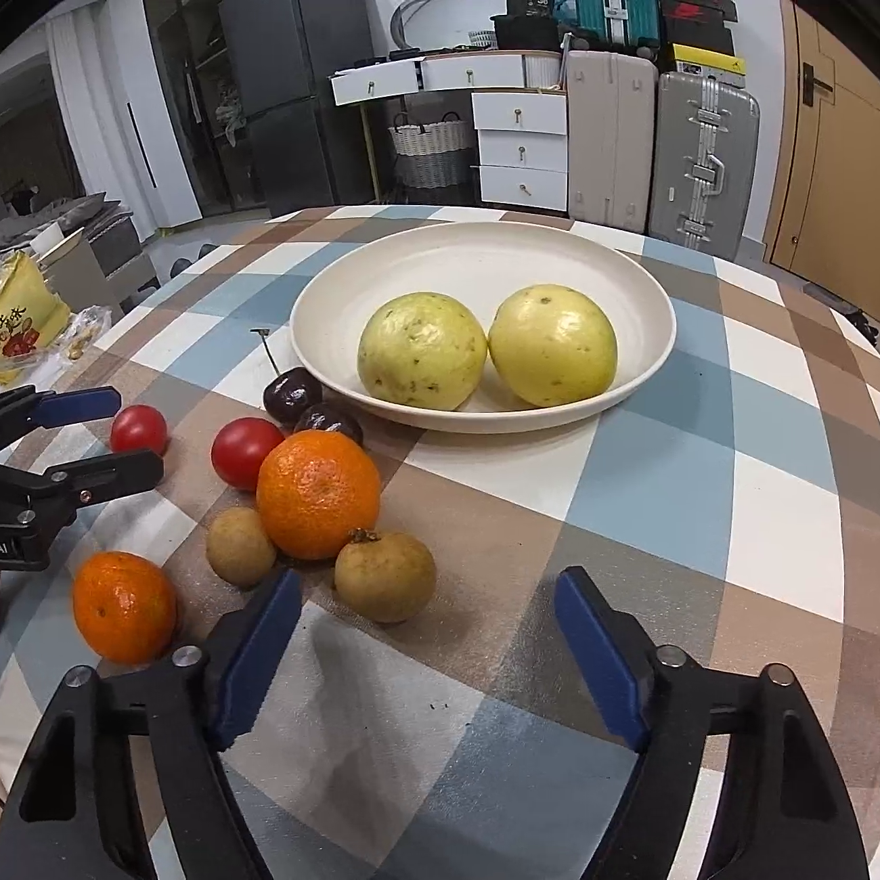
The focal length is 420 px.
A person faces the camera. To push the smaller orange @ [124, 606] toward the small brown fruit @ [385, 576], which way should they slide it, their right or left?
Left.
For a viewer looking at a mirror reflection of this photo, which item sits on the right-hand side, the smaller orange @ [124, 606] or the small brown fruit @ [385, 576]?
The smaller orange.
